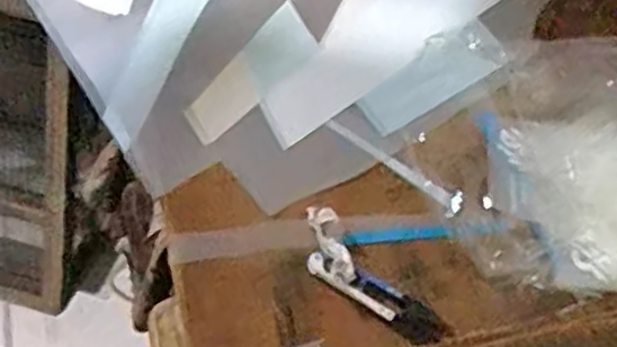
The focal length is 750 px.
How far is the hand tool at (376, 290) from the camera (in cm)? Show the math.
Edges: (307, 209), (438, 341)
Real size across the line of sight ≈ 15.1 cm
Size in pixels = sqrt((438 - 307)^2 + (341 - 209)^2) = 186 px
Distance = focal length * real size / size in pixels = 750 * 15.1 / 186 = 60.9 cm
